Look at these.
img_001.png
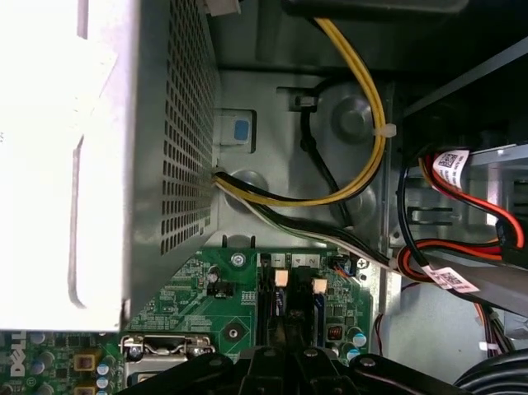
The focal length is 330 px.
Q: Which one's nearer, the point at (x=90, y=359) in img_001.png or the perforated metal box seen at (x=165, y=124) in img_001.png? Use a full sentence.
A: It looks like the perforated metal box seen at (x=165, y=124) in img_001.png is nearer.
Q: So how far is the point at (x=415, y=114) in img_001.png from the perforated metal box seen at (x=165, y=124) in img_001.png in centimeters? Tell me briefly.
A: Roughly 16.0 cm.
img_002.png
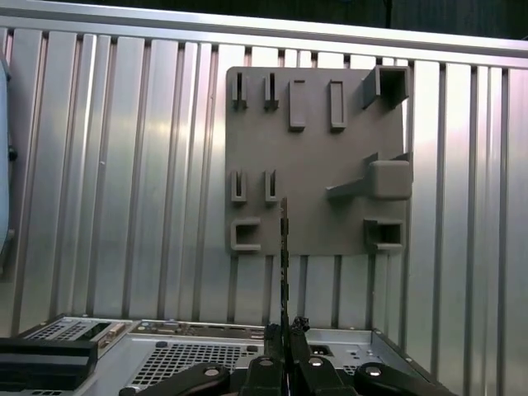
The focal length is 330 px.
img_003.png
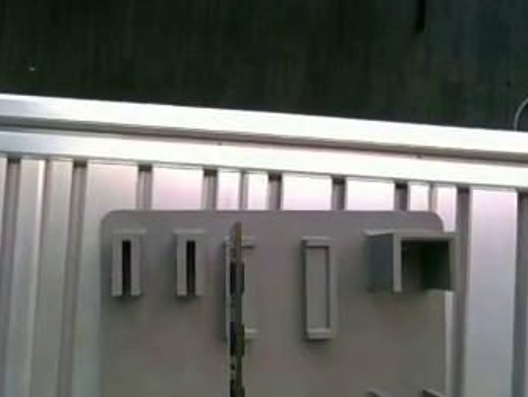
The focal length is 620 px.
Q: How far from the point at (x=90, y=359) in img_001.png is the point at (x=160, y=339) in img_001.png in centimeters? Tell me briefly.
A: Around 4.0 cm.
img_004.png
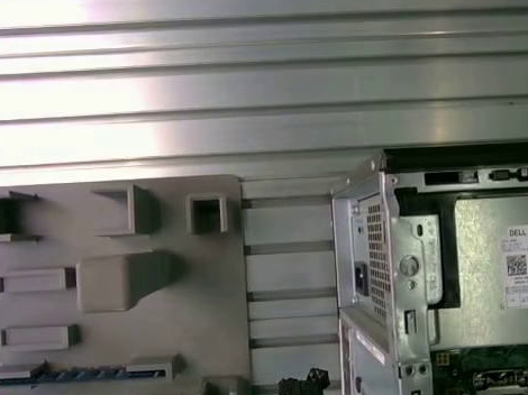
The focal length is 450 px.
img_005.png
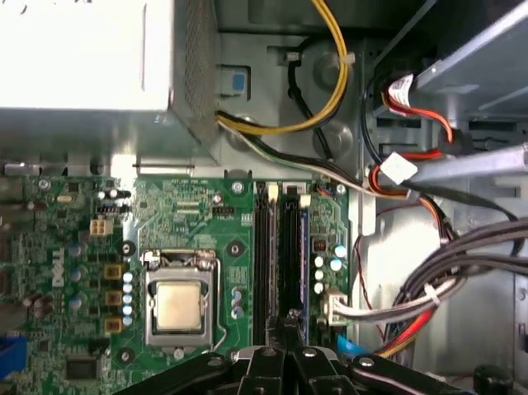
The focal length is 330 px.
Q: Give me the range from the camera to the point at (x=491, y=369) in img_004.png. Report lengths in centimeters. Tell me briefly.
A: Depth: 35.4 cm.
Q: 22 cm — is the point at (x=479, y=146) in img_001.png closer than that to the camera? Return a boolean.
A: True
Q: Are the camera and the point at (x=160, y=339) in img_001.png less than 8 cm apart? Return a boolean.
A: False
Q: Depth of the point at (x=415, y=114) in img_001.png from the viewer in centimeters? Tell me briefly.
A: Its depth is about 18.3 cm.
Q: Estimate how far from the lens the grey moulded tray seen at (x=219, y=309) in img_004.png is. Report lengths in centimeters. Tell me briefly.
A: I'd say 36.7 cm.
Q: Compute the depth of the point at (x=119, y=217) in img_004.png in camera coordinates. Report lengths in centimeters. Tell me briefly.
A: Depth: 37.3 cm.
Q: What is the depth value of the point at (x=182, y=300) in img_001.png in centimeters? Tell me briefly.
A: About 18.9 cm.
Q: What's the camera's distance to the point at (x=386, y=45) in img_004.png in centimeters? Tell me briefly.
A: That's 39.5 cm.
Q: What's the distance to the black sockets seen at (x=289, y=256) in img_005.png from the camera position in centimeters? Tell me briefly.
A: The depth is 22.1 cm.
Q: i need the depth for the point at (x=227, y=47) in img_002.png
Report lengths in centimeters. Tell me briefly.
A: The depth is 38.4 cm.
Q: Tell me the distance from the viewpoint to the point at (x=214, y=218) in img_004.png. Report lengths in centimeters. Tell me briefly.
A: Estimated at 36.5 cm.
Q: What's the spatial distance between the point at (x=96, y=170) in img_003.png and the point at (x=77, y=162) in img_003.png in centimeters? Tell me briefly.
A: Roughly 1.3 cm in a straight line.
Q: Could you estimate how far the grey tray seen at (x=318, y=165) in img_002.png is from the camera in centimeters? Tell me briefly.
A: Maybe 37.5 cm.
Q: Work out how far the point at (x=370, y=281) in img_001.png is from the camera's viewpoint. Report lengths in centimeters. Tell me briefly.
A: It's 19.7 cm away.
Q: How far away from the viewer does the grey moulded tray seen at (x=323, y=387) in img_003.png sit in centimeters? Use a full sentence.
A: The grey moulded tray seen at (x=323, y=387) in img_003.png sits about 36.9 cm away.
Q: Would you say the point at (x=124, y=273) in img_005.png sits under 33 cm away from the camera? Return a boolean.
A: True
